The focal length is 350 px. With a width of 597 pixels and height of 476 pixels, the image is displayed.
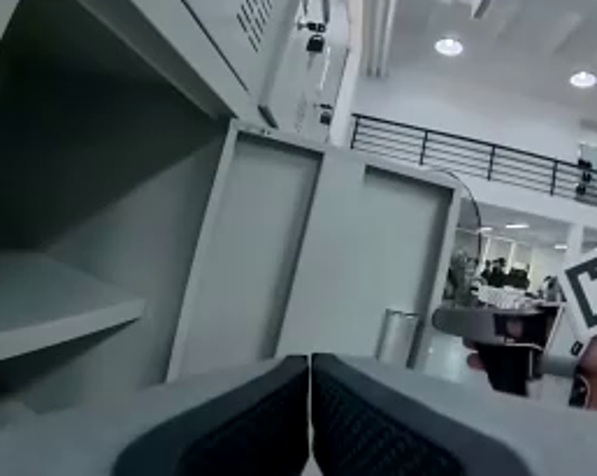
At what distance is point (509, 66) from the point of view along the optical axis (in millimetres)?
4812

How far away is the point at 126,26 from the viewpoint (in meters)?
0.18

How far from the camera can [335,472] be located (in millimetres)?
99

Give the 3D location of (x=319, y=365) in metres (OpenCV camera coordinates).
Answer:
(0.006, 0.039, 0.104)

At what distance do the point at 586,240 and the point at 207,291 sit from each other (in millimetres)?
7620

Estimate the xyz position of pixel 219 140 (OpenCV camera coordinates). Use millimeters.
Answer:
(-84, -101, 354)

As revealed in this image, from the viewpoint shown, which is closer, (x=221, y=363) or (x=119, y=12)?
(x=119, y=12)

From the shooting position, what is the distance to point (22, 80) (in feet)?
1.32

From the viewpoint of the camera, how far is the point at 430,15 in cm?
453.9

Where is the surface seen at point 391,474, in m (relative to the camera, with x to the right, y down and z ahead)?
(0.021, 0.057, 0.076)

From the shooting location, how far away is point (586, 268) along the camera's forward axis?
0.805 feet

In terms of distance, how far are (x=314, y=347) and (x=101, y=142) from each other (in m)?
0.34

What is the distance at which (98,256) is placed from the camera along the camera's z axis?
15.04 inches

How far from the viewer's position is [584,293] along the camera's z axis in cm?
24.0

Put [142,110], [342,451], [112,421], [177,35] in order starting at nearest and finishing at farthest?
[112,421]
[342,451]
[177,35]
[142,110]

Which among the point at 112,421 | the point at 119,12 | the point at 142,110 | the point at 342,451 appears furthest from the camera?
the point at 142,110

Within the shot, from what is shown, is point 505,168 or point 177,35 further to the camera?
point 505,168

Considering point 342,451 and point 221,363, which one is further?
point 221,363

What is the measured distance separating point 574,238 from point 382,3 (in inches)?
214.34

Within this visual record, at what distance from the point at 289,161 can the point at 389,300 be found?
0.602 ft

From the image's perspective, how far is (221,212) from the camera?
0.35 m

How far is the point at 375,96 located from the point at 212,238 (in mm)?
6481

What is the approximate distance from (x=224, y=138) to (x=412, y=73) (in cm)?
646.9
